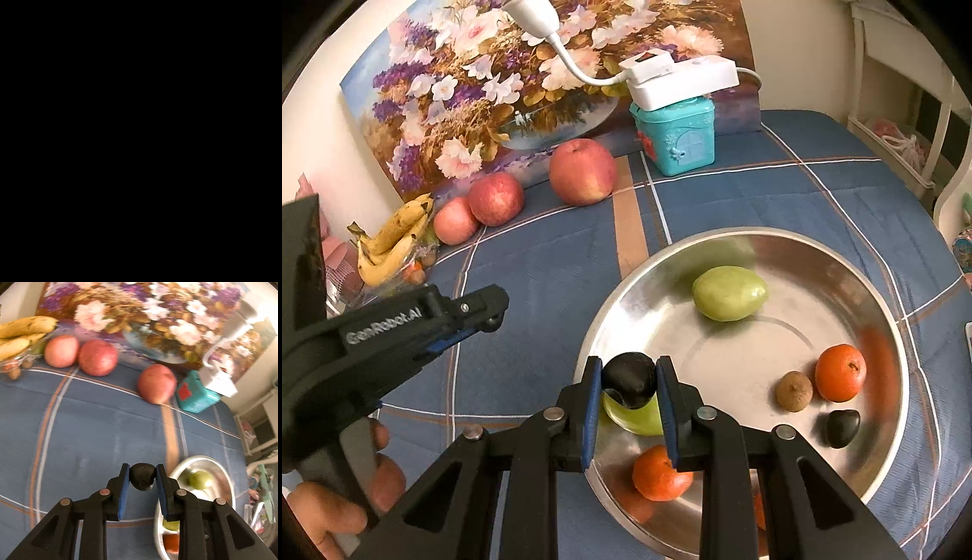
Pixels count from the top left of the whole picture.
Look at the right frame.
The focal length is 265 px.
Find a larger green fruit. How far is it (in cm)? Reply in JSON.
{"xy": [730, 293], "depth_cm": 16.0}
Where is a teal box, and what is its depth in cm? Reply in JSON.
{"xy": [677, 138], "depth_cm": 23.5}
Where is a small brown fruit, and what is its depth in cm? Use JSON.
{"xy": [794, 391], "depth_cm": 12.9}
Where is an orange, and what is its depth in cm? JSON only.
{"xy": [659, 474], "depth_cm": 12.2}
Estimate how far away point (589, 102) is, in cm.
26.4
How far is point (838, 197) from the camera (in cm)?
20.6
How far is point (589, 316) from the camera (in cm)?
21.0
